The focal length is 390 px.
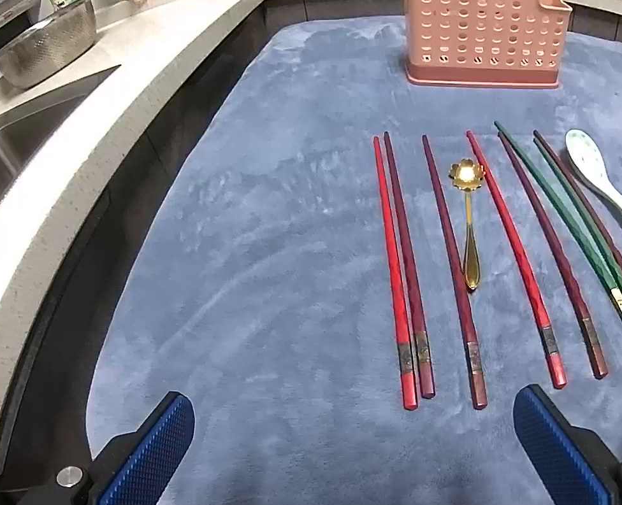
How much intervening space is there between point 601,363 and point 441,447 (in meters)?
0.113

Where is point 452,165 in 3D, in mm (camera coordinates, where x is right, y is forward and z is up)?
(115, 302, 73)

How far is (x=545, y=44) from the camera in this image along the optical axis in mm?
334

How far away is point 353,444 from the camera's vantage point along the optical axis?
7.72 inches

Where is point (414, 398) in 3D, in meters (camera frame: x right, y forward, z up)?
(0.057, 0.203, -0.082)

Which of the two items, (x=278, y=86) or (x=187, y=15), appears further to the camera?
(x=187, y=15)

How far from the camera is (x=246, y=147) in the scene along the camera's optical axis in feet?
1.245

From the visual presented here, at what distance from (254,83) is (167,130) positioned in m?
0.127

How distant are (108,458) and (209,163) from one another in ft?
1.101

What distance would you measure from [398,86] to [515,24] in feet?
0.499

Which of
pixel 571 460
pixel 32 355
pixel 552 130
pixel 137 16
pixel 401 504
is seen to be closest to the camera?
pixel 571 460

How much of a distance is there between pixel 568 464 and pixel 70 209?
37.0 centimetres

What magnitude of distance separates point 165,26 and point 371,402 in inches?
26.97

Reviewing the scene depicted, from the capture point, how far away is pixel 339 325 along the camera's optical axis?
243 millimetres

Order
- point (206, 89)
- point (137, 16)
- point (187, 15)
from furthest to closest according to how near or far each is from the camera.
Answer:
1. point (137, 16)
2. point (187, 15)
3. point (206, 89)

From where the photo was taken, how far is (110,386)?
247mm

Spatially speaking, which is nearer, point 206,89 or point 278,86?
point 278,86

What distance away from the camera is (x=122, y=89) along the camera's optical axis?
0.409m

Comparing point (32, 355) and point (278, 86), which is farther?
point (278, 86)

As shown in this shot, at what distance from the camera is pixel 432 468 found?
0.587 ft

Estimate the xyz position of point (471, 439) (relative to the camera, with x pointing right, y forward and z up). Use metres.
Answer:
(0.086, 0.184, -0.102)

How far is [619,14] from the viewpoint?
54.7cm

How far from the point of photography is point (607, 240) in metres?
0.235
